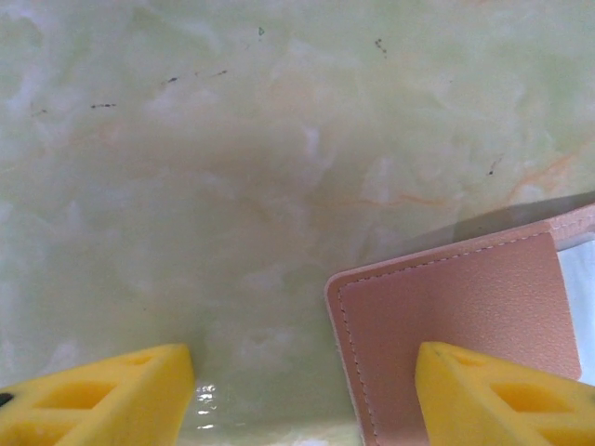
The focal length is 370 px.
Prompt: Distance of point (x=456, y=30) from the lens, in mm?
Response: Around 90 mm.

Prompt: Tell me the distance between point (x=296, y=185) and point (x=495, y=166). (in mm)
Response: Around 53 mm.

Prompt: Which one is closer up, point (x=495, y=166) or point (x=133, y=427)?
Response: Point (x=133, y=427).

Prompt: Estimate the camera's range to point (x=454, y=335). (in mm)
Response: Around 94 mm.

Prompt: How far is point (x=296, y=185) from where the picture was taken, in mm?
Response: Around 91 mm.

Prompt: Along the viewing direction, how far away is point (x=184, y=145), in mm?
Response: Around 87 mm.

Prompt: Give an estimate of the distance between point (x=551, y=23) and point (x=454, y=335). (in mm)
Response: Around 83 mm.

